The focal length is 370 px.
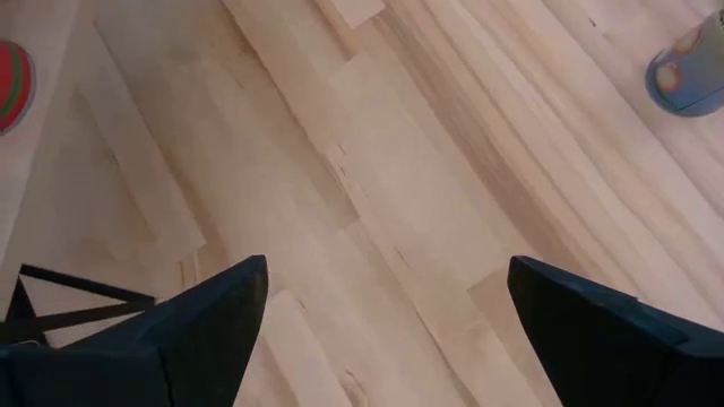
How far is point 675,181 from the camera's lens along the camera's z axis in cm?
30.8

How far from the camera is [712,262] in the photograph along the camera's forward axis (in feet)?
0.971

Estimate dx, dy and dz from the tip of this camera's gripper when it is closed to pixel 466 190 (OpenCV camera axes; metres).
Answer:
(0.086, -0.033, 0.219)

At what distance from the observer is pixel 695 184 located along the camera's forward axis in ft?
1.002

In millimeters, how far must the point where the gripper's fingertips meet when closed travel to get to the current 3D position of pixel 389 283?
222

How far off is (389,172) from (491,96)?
11.7cm

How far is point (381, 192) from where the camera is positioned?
0.337 m

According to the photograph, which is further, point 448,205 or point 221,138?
point 221,138

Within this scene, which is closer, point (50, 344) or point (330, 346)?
point (330, 346)

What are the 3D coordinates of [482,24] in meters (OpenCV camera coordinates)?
(0.118, -0.174, 0.347)

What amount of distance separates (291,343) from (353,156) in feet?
0.588

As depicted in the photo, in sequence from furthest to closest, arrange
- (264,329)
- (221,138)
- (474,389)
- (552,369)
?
(221,138)
(264,329)
(474,389)
(552,369)

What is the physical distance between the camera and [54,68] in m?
0.228

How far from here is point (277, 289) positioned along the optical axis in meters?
0.336

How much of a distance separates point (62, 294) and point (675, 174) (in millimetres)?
580

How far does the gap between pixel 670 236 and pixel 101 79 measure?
57.0 centimetres

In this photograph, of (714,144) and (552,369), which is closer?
(552,369)

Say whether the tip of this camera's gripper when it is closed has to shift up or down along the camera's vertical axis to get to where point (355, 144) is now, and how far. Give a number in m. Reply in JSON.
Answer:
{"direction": "up", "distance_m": 0.077}

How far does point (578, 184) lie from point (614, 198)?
3.1cm

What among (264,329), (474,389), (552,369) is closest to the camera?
(552,369)

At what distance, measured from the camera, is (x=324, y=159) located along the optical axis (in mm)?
348

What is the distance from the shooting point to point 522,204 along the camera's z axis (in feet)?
1.050

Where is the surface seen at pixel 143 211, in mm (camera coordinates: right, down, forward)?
(-216, 6, 365)

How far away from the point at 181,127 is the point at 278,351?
0.792 feet

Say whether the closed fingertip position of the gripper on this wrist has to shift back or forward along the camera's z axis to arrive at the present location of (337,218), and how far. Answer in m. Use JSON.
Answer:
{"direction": "forward", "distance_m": 0.229}

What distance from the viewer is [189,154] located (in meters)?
0.367

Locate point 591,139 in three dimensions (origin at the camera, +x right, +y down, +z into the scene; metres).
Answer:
(0.205, -0.059, 0.321)
